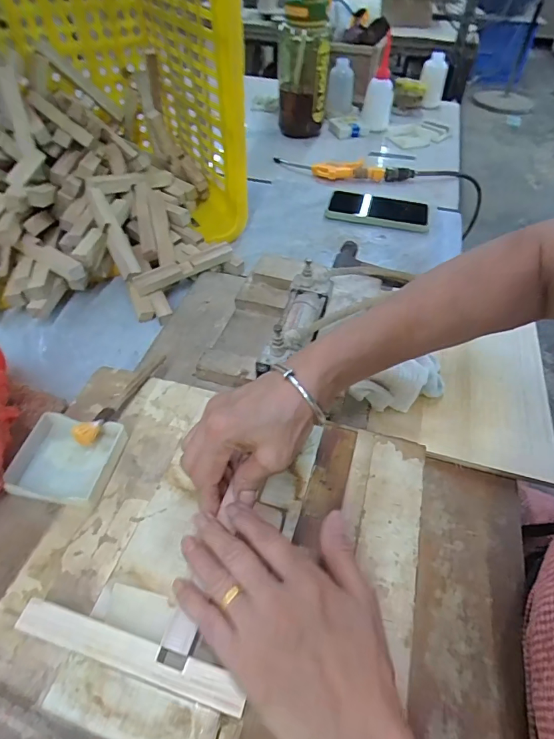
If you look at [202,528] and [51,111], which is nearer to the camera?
[202,528]

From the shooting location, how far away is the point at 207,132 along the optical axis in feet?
2.05

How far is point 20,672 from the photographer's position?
0.871ft

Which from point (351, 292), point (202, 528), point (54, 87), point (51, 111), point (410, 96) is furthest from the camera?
point (410, 96)

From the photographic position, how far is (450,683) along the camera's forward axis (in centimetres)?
28.6

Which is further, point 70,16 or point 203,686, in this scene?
point 70,16

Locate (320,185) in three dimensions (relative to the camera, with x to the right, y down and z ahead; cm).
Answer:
(8.0, -33.7, 77.4)

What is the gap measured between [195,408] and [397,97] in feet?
3.20

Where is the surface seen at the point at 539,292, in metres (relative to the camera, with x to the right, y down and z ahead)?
(0.182, -0.053, 0.294)

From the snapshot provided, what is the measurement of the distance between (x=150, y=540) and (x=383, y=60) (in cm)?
112.5

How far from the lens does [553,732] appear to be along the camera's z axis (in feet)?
0.63

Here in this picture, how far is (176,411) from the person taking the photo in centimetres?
39.7

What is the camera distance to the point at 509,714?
275 millimetres

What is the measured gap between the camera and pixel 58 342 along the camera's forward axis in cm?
50.8

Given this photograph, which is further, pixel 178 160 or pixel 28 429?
pixel 178 160

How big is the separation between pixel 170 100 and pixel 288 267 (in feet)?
1.34

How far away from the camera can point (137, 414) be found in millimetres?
396

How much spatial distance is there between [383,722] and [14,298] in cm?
55.8

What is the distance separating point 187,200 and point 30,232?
238mm

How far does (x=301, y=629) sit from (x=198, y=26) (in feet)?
2.14

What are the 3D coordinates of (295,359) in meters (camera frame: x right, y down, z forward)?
(0.013, -0.007, 0.299)

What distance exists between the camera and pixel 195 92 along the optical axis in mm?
596

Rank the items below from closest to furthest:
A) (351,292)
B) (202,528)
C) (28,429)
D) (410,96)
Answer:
1. (202,528)
2. (28,429)
3. (351,292)
4. (410,96)
